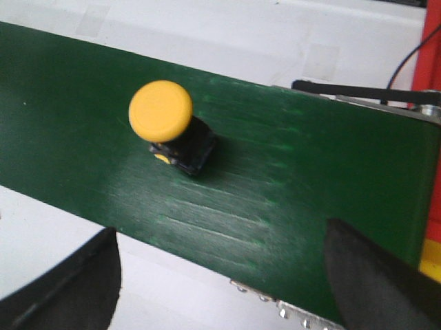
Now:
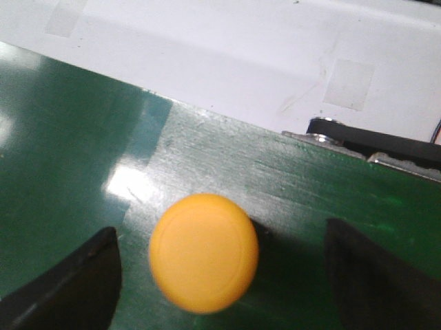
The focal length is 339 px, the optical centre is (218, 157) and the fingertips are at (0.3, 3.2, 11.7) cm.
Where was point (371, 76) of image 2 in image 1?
[337, 55]
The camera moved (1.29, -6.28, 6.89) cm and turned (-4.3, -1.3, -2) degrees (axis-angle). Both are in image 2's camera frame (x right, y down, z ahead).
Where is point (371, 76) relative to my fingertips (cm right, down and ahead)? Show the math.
In image 1: (337, 55)
Lens distortion: small
With the camera's turn undone = (337, 55) rotated by (4.3, 1.3, 2) degrees = (353, 30)
Parallax in y = 30 - 76 = -46 px
Pixels from centre = 30 - 157 = -127 px
Depth = (focal length · move down - pixels from centre · move ahead) / parallax = (339 · (-6.28) - (-127) · 6.89) / (-46) = (-2128.92 - (-875.03)) / (-46) = -1253.89 / (-46) = 27.3 cm
Right of the camera ≈ 12.2 cm
Down from the camera ≈ -6.5 cm
From the fingertips = (right, down, depth) - fingertips = (12.2, -6.5, 27.3) - (0.3, 3.2, 11.7) = (11.9, -9.7, 15.6) cm
Is that point where the fingertips would close? no
